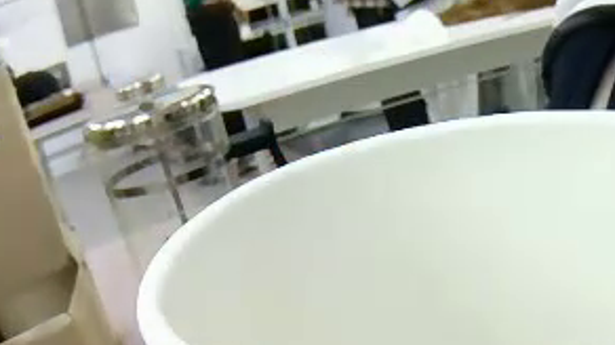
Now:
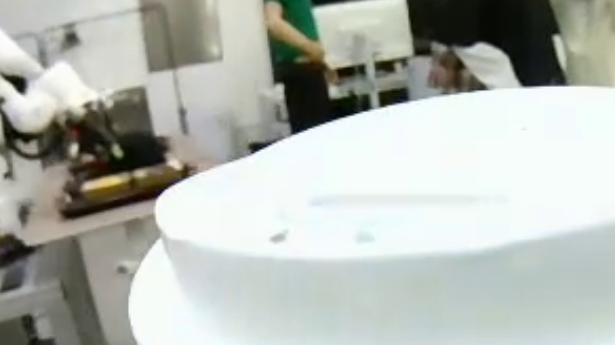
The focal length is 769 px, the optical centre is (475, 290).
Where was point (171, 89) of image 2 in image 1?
[91, 60]
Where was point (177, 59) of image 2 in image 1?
[94, 30]
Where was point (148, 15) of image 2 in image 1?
out of view
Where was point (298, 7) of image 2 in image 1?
out of view
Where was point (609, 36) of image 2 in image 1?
out of view
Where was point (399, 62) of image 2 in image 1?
out of view
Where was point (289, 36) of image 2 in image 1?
out of view
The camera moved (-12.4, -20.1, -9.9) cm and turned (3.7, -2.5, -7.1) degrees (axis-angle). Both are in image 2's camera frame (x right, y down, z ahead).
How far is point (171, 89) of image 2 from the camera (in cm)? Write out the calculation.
In image 1: (91, 60)
Lens distortion: too large to triangulate
Depth ~ 583.7 cm
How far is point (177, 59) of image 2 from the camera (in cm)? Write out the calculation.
In image 1: (94, 30)
Lens distortion: too large to triangulate
Depth ~ 580.2 cm
